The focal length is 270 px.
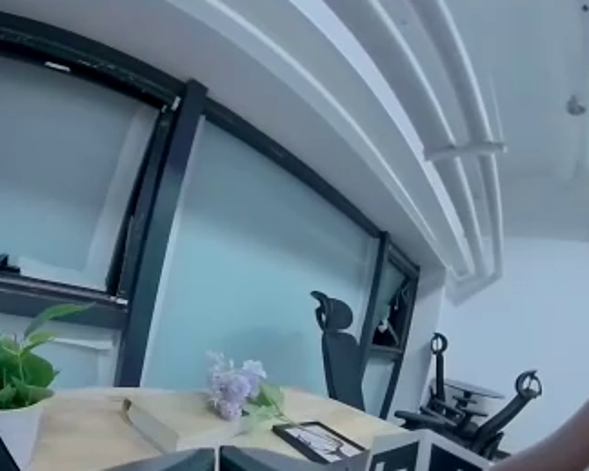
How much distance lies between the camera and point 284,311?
4.695 feet

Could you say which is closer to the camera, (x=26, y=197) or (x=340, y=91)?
(x=26, y=197)

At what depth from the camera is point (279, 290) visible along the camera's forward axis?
1.406 meters

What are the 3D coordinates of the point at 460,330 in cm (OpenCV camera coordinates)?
(204.4, 99.5, 309.5)

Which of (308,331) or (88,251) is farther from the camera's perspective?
(308,331)

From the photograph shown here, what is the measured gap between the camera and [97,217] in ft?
2.742

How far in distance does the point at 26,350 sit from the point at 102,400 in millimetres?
304

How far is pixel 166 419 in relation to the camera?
12.95 inches

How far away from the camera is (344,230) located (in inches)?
75.05

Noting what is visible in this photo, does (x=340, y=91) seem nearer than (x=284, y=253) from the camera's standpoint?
Yes

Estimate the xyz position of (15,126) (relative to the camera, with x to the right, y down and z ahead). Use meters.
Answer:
(-0.854, -0.444, 0.629)

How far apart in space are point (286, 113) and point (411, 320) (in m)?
2.319

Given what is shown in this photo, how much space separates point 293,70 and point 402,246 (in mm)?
1802

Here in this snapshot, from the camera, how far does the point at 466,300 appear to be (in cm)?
320.6

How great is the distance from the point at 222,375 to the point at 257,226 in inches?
36.06

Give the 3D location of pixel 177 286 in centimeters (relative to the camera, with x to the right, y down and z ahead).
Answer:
(-44.5, 18.2, 97.5)

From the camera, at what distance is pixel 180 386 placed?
36.67 inches

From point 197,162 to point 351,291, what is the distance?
1.368m

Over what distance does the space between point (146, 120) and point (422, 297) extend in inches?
106.76

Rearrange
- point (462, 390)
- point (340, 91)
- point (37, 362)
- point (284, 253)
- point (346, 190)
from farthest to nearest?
1. point (462, 390)
2. point (346, 190)
3. point (284, 253)
4. point (340, 91)
5. point (37, 362)

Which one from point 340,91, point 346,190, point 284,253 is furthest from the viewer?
point 346,190

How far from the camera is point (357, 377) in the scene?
113.3 cm

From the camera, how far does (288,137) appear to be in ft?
4.301
